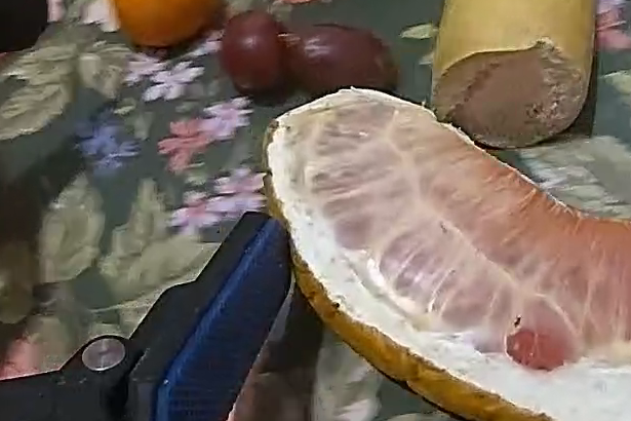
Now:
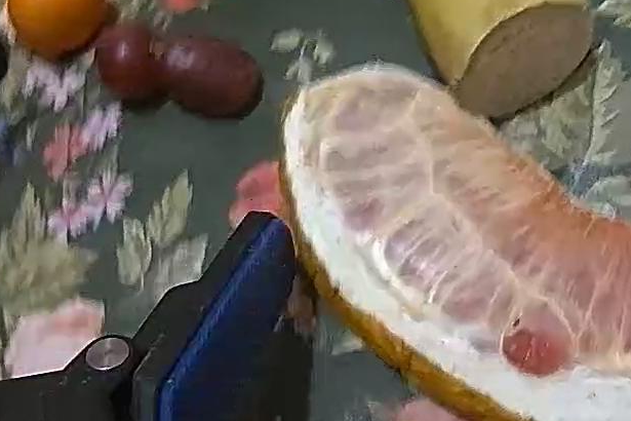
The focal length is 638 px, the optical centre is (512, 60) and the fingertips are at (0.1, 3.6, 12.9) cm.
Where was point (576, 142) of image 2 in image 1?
out of view
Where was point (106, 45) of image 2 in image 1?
[230, 36]
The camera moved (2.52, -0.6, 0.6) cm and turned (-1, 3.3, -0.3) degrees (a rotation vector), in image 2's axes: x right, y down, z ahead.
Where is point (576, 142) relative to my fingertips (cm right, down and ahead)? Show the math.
In image 1: out of view, so can't triangulate
Depth ≈ 14.0 cm
Right of the camera = (x - centre x) × depth / focal length = (576 - 512) × 14.0 / 638 = 1.4 cm
Down from the camera = (y - centre y) × depth / focal length = (142 - 60) × 14.0 / 638 = 1.8 cm
Offset = (right, down, depth) - fingertips = (1.4, 1.8, 14.0) - (0.1, 3.6, 12.9) = (1.3, -1.8, 1.1) cm
Between the fingers? no
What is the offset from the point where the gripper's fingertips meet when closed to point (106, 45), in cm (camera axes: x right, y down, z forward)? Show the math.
In image 1: (230, 36)
Lens distortion: too large to triangulate
Depth ≈ 14.2 cm
Right of the camera ≈ -10.6 cm
Down from the camera ≈ -0.4 cm
Offset = (right, down, depth) - fingertips = (-10.6, -0.4, 14.2) - (0.1, 3.6, 12.9) = (-10.7, -4.0, 1.3) cm
Between the fingers? no
